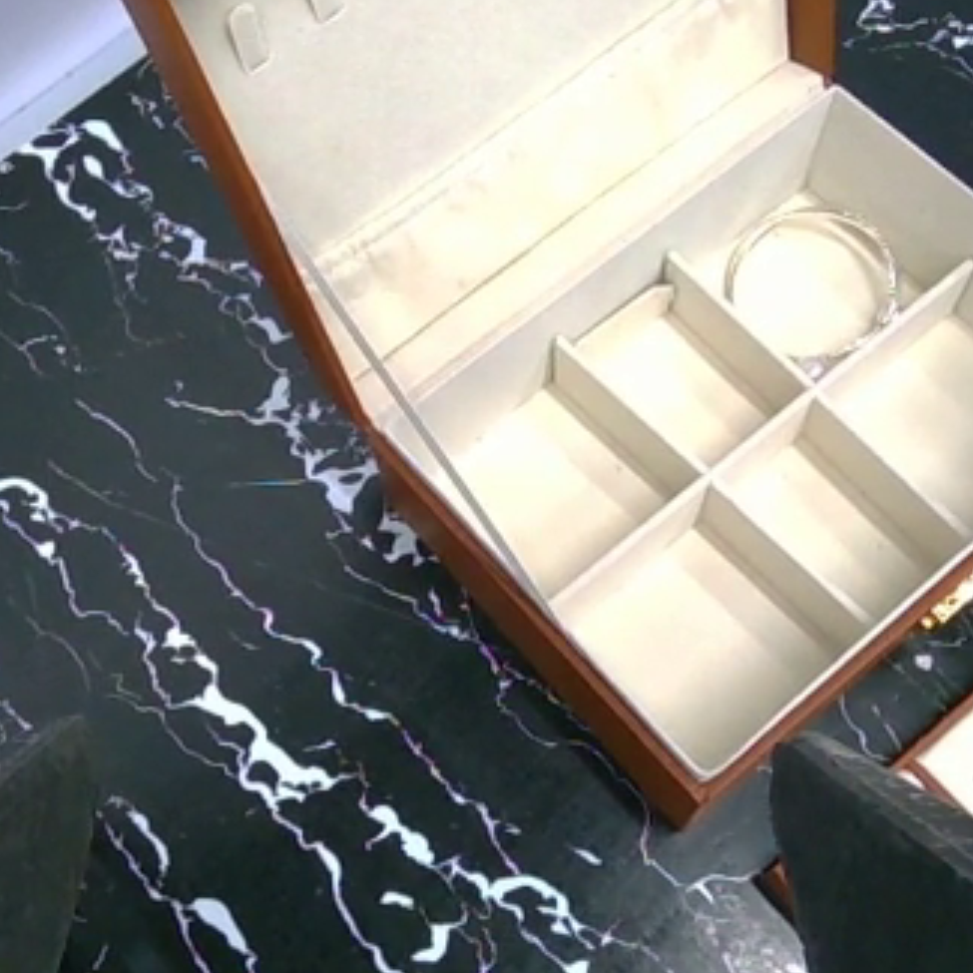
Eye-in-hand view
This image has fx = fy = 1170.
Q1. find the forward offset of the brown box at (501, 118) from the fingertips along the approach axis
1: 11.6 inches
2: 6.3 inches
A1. 1: 11.6 inches

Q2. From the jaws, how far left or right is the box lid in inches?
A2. left 0.3 inches

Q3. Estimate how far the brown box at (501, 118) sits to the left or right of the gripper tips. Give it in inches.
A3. right 0.7 inches

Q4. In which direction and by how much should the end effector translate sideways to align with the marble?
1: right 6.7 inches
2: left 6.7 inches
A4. 2: left 6.7 inches

